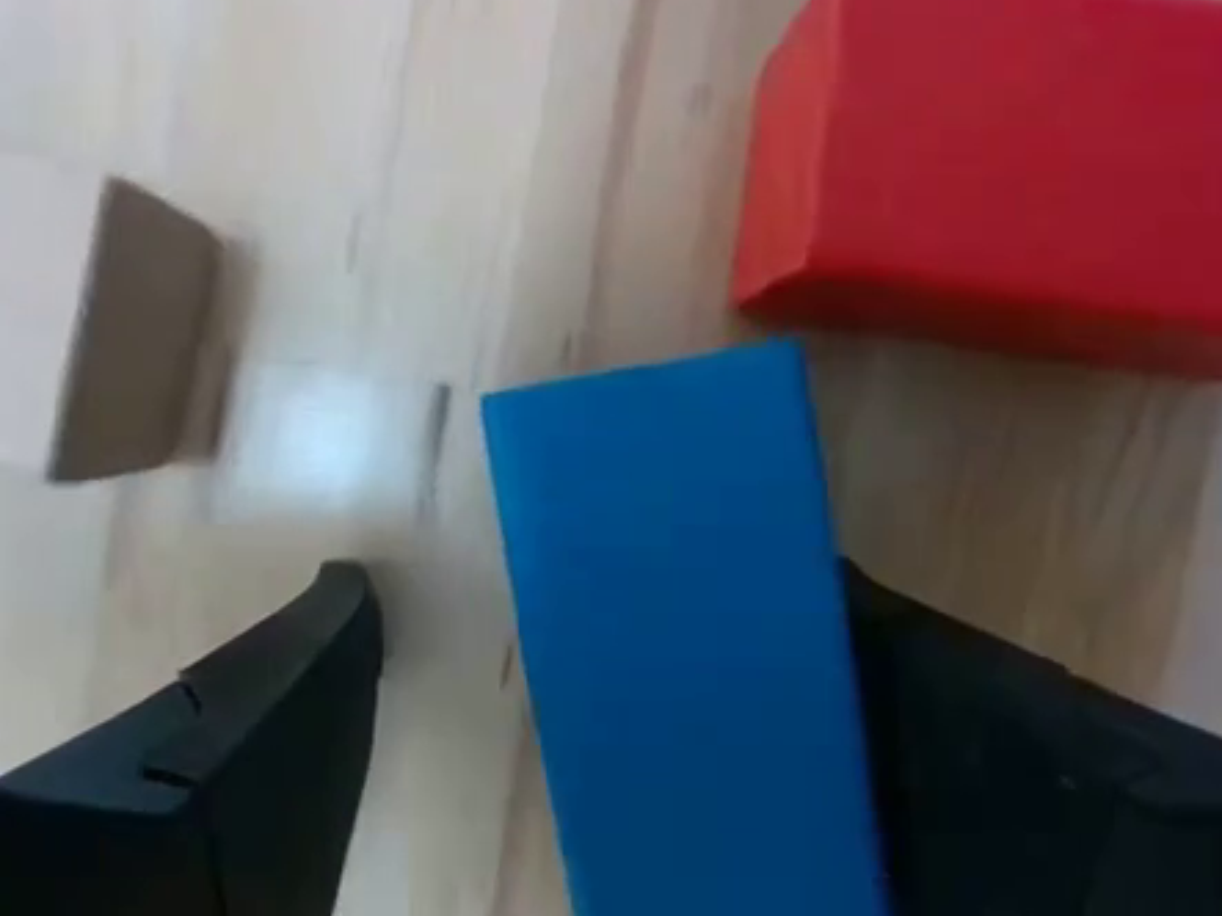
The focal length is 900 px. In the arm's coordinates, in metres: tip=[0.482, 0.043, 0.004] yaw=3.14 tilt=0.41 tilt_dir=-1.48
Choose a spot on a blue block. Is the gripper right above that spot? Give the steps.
Blue block: pixel (652, 459)
Going straight down, the gripper lands at: (587, 611)
Offset right in the image ≈ 0.004 m
Offset up in the image ≈ 0.017 m
Image right, in the arm's axes = (cos(yaw), sin(yaw)) = (cos(3.14), sin(3.14)) = (-1.000, 0.002)
Image up, in the arm's axes = (-sin(yaw), cos(yaw)) = (-0.002, -1.000)
Move = offset right × image right + offset up × image up = 0.004 × (-1.000, 0.002) + 0.017 × (-0.002, -1.000) = (-0.004, -0.017) m
New position = tip + move = (0.482, 0.043) + (-0.004, -0.017) = (0.478, 0.026) m
Length of the move = √((-0.004)² + (-0.017)²) = 0.017 m
Lined up (within 0.02 m)? 0.017 < 0.02, so yes
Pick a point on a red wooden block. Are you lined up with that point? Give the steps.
Red wooden block: pixel (1063, 158)
Going straight down, the gripper lands at: (587, 611)
Offset right in the image ≈ 0.035 m
Offset up in the image ≈ 0.039 m
Image right, in the arm's axes = (cos(yaw), sin(yaw)) = (cos(3.14), sin(3.14)) = (-1.000, 0.002)
Image up, in the arm's axes = (-sin(yaw), cos(yaw)) = (-0.002, -1.000)
Move = offset right × image right + offset up × image up = 0.035 × (-1.000, 0.002) + 0.039 × (-0.002, -1.000) = (-0.035, -0.039) m
New position = tip + move = (0.482, 0.043) + (-0.035, -0.039) = (0.447, 0.004) m
Length of the move = √((-0.035)² + (-0.039)²) = 0.052 m
Lined up (within 0.02 m)? 0.052 ≥ 0.02, so no
